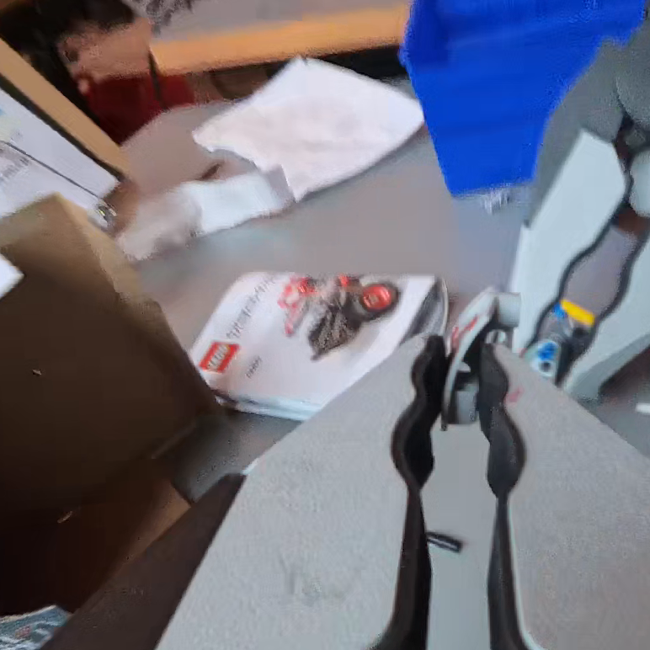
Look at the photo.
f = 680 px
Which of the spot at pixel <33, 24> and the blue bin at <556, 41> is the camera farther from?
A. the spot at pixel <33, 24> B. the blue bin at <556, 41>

A

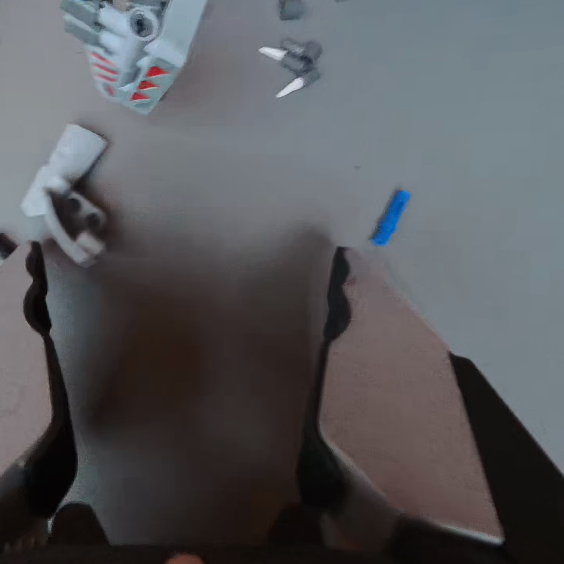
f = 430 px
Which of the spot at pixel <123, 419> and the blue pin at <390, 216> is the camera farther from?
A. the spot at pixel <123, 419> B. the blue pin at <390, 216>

B

